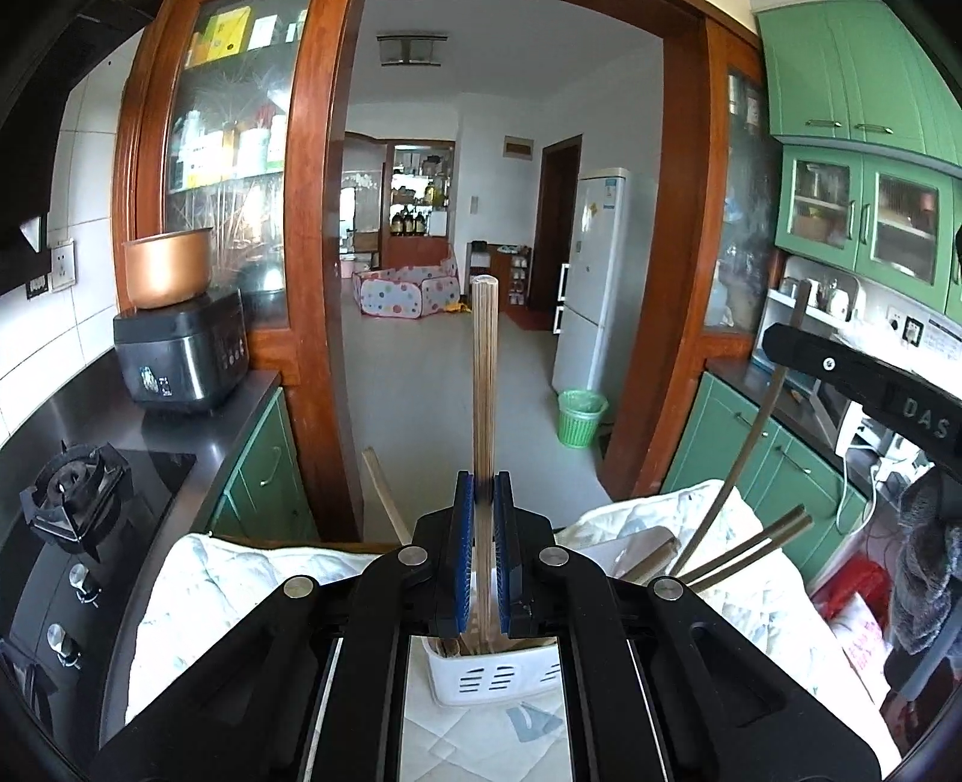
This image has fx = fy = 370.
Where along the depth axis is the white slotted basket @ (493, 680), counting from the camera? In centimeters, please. I'd estimate 19.8 cm.
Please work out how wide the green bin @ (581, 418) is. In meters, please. That'd be about 0.225 m.
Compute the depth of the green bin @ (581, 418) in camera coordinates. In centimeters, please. The camera is 185.0 cm from the green bin @ (581, 418).
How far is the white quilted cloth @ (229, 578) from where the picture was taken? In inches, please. Maybe 11.7 in.
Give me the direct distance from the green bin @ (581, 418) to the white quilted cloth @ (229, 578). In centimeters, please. I'd say 173.5 cm.
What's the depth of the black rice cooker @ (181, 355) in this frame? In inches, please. 20.7 in, roughly.
